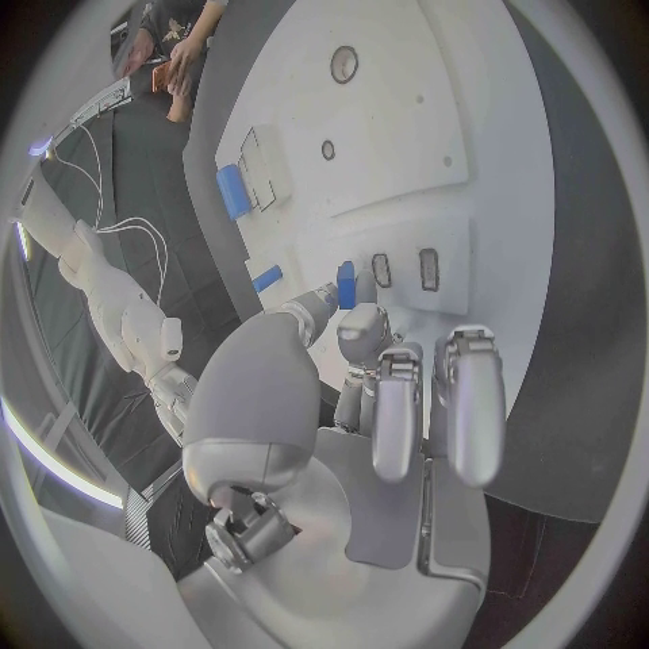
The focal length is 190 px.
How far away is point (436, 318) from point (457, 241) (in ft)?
0.176

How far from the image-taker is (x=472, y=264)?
0.089 metres

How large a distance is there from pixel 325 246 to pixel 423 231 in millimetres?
96

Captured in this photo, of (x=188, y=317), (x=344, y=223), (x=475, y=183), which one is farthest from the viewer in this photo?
(x=188, y=317)

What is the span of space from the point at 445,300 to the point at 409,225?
4.7 centimetres

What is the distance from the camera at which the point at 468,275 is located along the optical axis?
0.088 m

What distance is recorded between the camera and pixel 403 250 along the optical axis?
0.370ft

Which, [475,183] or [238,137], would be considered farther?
[238,137]

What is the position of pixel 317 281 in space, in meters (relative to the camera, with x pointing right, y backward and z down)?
(-0.012, -0.206, -0.042)

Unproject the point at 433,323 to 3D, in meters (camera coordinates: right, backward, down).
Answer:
(0.083, -0.129, -0.002)

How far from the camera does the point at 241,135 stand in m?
0.168

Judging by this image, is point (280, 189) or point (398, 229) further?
point (280, 189)

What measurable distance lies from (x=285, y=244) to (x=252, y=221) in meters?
0.087

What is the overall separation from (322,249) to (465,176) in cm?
13.3

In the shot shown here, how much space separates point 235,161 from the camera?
20.0 centimetres

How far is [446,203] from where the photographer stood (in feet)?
0.274

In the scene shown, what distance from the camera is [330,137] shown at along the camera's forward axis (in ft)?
0.340

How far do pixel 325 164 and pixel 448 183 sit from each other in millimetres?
89

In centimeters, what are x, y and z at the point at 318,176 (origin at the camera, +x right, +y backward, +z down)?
(-0.7, -12.9, -9.8)

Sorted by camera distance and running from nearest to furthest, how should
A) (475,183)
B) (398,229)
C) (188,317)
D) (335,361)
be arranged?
1. (475,183)
2. (398,229)
3. (335,361)
4. (188,317)

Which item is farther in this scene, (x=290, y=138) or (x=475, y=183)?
(x=290, y=138)

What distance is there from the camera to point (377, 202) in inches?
4.47

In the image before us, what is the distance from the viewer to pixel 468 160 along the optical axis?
63 millimetres
